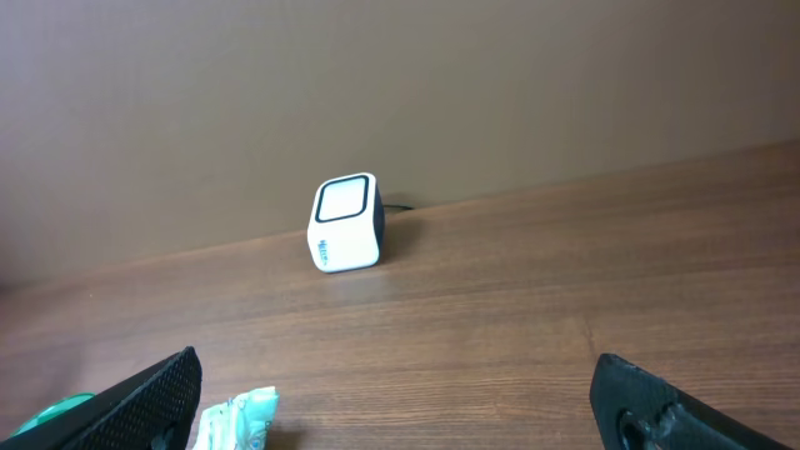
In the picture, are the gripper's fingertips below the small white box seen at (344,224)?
Yes.
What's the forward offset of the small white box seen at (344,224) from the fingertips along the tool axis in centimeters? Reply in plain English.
Around 38.6 cm to go.
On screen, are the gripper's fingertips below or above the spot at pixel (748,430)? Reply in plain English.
In the camera image, the gripper's fingertips are above the spot at pixel (748,430).
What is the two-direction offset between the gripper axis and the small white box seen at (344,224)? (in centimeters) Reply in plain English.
It's 6.7 cm left and 13.9 cm down in the gripper's frame.
